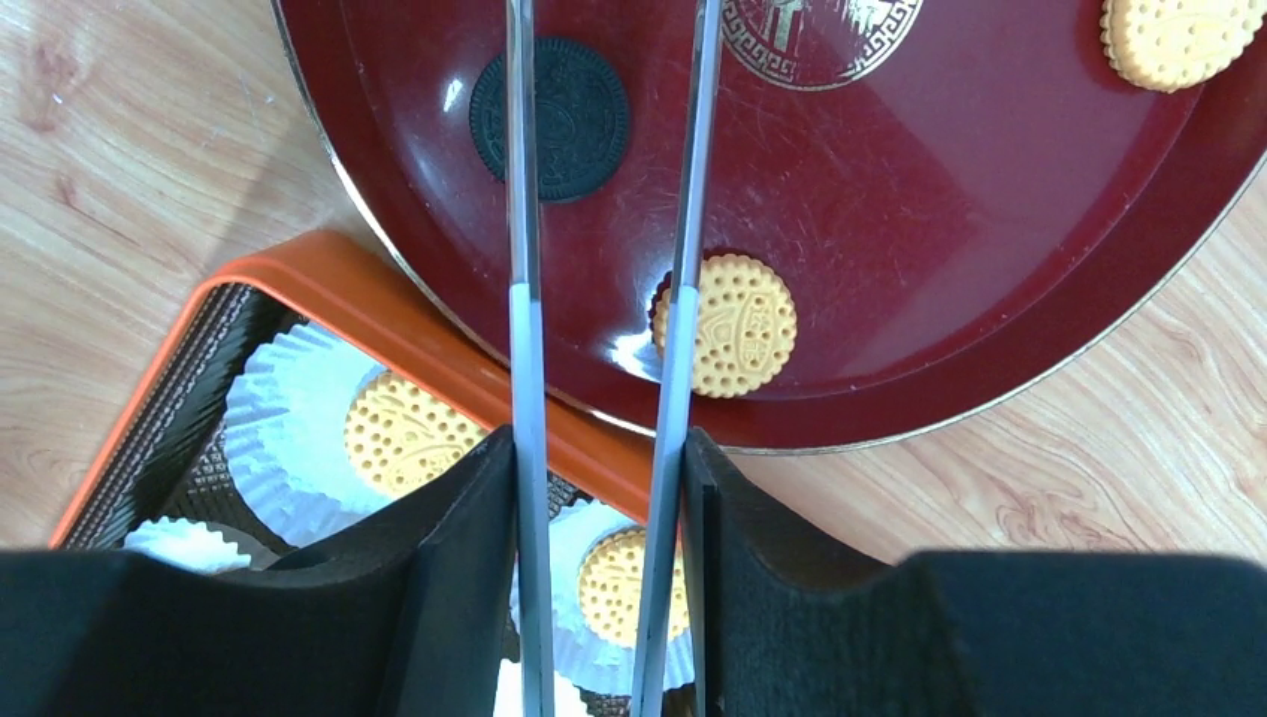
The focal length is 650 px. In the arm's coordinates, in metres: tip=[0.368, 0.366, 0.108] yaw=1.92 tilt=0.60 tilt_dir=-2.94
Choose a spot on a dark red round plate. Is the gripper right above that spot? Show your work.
Dark red round plate: at (970, 193)
Where the gripper would land: (590, 356)
Error right in the image: about 0.131 m
Error up in the image: about 0.053 m
Image right, in the arm's axes = (cos(yaw), sin(yaw)) = (cos(1.92), sin(1.92)) = (-0.342, 0.940)
Image up, in the arm's axes = (-sin(yaw), cos(yaw)) = (-0.940, -0.342)
Move = error right * image right + error up * image up = 0.131 * (-0.342, 0.940) + 0.053 * (-0.940, -0.342) = (-0.095, 0.105) m
Target = tip + move = (0.368, 0.366) + (-0.095, 0.105) = (0.273, 0.471) m
Distance to move = sqrt((-0.095)^2 + 0.105^2) = 0.142 m
Lined up (within 0.02 m)? 0.142 >= 0.02, so no
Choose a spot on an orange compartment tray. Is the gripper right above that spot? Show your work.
Orange compartment tray: at (323, 277)
Where the gripper would land: (590, 356)
Error right in the image: about -0.071 m
Error up in the image: about 0.033 m
Image right, in the arm's axes = (cos(yaw), sin(yaw)) = (cos(1.92), sin(1.92)) = (-0.342, 0.940)
Image up, in the arm's axes = (-sin(yaw), cos(yaw)) = (-0.940, -0.342)
Move = error right * image right + error up * image up = -0.071 * (-0.342, 0.940) + 0.033 * (-0.940, -0.342) = (-0.007, -0.078) m
Target = tip + move = (0.368, 0.366) + (-0.007, -0.078) = (0.361, 0.288) m
Distance to move = sqrt((-0.007)^2 + (-0.078)^2) = 0.078 m
Lined up (within 0.02 m)? 0.078 >= 0.02, so no
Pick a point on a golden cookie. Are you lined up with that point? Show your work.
Golden cookie: at (407, 433)
Where the gripper would land: (590, 356)
Error right in the image: about -0.061 m
Error up in the image: about -0.024 m
Image right, in the arm's axes = (cos(yaw), sin(yaw)) = (cos(1.92), sin(1.92)) = (-0.342, 0.940)
Image up, in the arm's axes = (-sin(yaw), cos(yaw)) = (-0.940, -0.342)
Move = error right * image right + error up * image up = -0.061 * (-0.342, 0.940) + (-0.024) * (-0.940, -0.342) = (0.043, -0.049) m
Target = tip + move = (0.368, 0.366) + (0.043, -0.049) = (0.411, 0.317) m
Distance to move = sqrt(0.043^2 + (-0.049)^2) = 0.065 m
Lined up (within 0.02 m)? 0.065 >= 0.02, so no
